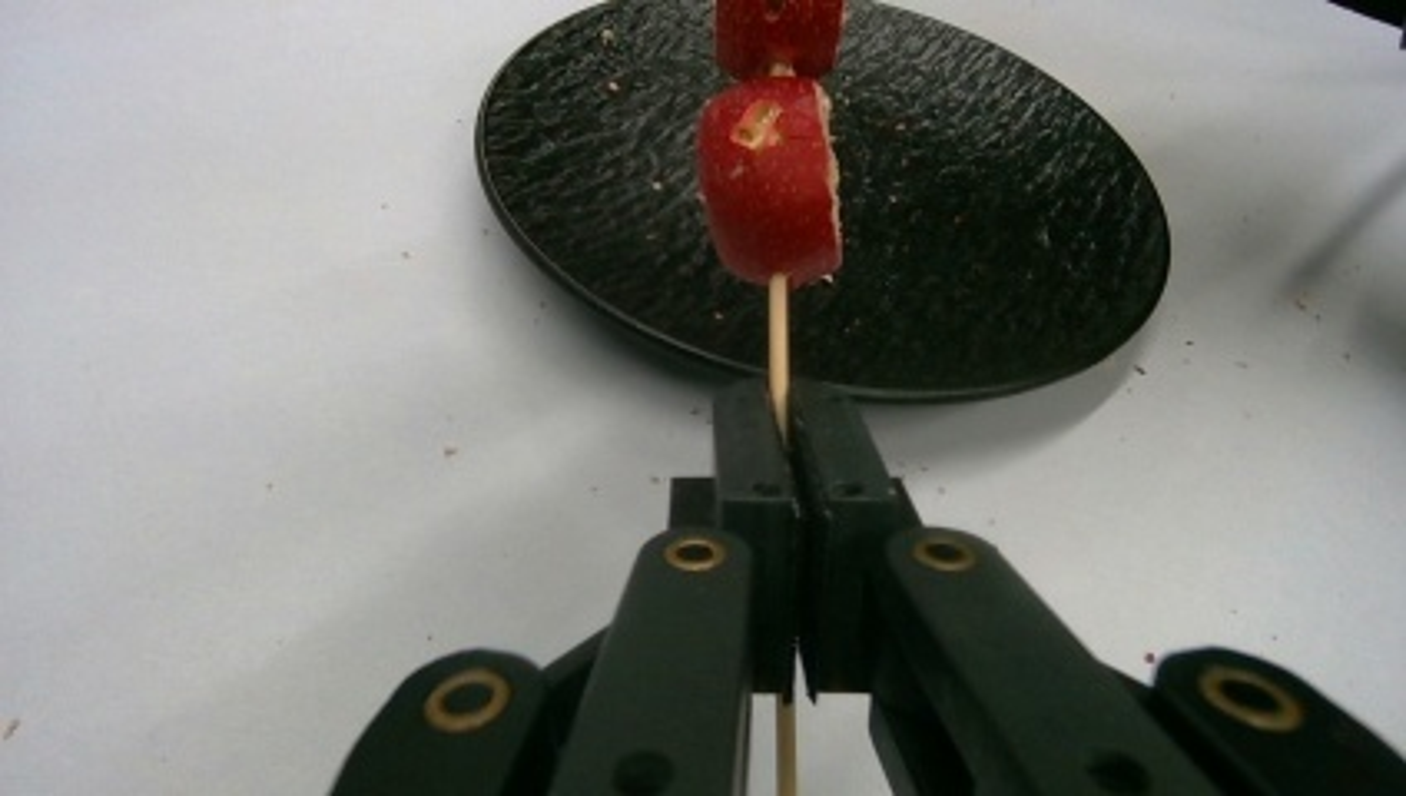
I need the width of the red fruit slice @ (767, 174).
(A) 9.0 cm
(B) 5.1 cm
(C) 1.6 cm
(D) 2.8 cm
C
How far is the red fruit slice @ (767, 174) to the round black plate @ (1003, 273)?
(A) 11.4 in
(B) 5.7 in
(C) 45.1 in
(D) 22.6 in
B
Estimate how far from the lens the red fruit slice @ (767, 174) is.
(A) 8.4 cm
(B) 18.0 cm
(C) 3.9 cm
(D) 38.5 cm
A
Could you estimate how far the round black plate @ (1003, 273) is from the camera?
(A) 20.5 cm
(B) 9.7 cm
A
